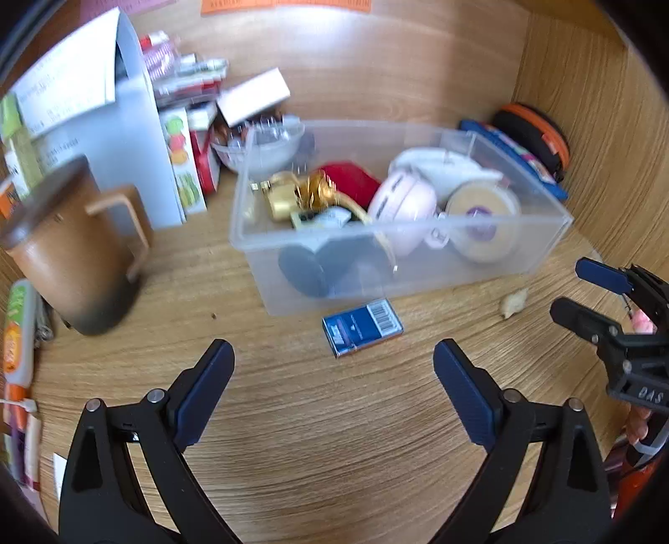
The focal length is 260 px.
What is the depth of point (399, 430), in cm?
12.2
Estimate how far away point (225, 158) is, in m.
0.235
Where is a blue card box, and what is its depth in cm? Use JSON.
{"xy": [362, 327], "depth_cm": 15.9}
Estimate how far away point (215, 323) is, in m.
0.159
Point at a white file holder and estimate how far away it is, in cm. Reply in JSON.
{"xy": [138, 138], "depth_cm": 15.0}
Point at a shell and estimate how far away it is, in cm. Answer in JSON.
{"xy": [515, 302], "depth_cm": 17.3}
